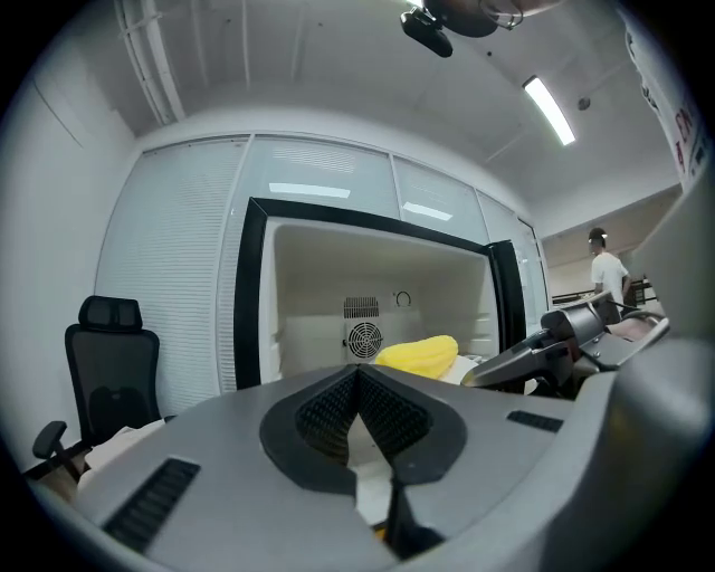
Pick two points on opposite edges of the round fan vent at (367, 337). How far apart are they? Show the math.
Physical size ≈ 7.5 cm
Edge pixels: (352, 352), (377, 328)
Size in pixels = √((377 - 352)² + (352 - 328)²) = 35 px
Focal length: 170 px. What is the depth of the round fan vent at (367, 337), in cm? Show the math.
Depth = focal length × physical size / size in pixels = 170 × 7.5 / 35 = 36.4 cm
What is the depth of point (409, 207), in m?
1.106
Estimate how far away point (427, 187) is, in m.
1.222
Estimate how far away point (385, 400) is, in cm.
7.8
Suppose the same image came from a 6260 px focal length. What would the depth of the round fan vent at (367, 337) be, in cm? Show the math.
Depth = focal length × physical size / size in pixels = 6260 × 7.5 / 35 = 1341.4 cm
